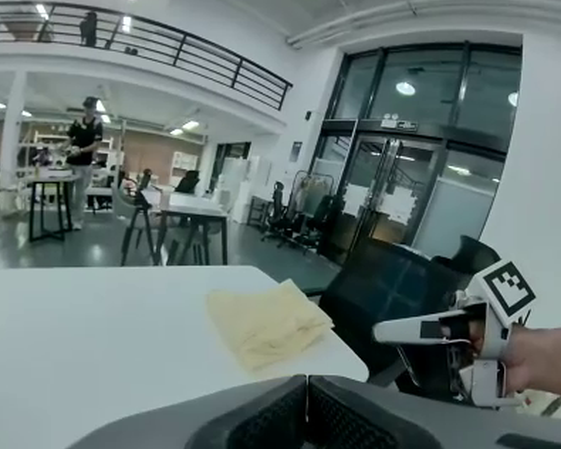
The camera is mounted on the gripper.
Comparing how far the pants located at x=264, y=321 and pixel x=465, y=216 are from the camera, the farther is pixel x=465, y=216.
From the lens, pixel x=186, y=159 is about 22.5 ft away.
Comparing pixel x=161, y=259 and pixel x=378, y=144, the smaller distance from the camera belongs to pixel x=161, y=259.
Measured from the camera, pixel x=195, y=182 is 12.2 ft away.
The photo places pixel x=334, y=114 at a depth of 15.3 ft.
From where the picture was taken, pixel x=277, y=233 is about 15.6 ft away.
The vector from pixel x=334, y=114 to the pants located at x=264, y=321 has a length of 17.0 ft.
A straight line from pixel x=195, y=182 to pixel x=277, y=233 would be 6.5 ft long.
